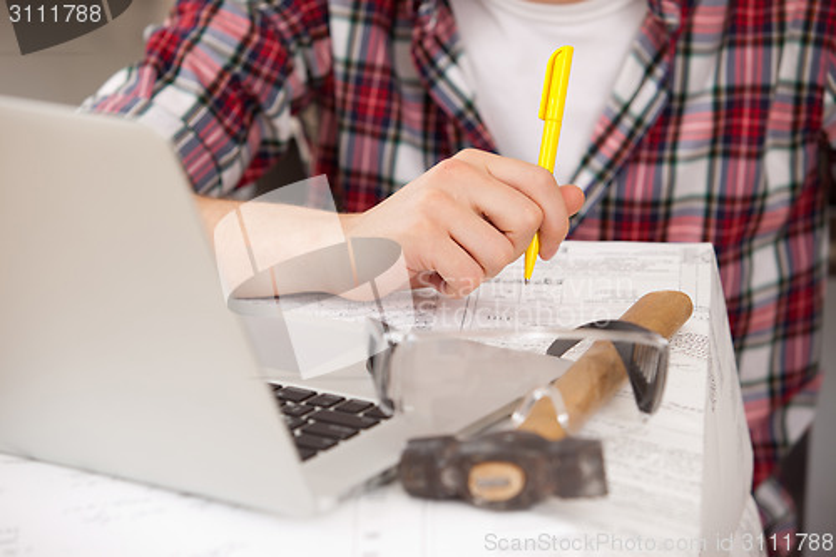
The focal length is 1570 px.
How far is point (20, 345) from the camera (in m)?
0.76
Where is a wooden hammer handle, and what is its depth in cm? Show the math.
Pixel: (606, 367)
Endpoints: (534, 432), (683, 293)
Apparent size = √((683 - 534)² + (432 - 293)²) = 204 px
Actual size ≈ 10.7 cm
Depth = focal length × actual size / apparent size = 1570 × 10.7 / 204 = 82.3 cm
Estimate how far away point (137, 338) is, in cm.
71.8
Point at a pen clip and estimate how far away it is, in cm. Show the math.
Pixel: (555, 84)
Endpoints: (549, 119), (564, 47)
Apparent size = √((564 - 549)² + (119 - 47)²) = 74 px
Actual size ≈ 4.6 cm
Depth = focal length × actual size / apparent size = 1570 × 4.6 / 74 = 97.6 cm
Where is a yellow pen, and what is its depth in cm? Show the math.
Pixel: (550, 127)
Endpoints: (527, 283), (562, 47)
Apparent size = √((562 - 527)² + (283 - 47)²) = 239 px
Actual size ≈ 15.0 cm
Depth = focal length × actual size / apparent size = 1570 × 15.0 / 239 = 98.5 cm
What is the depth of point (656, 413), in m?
0.82
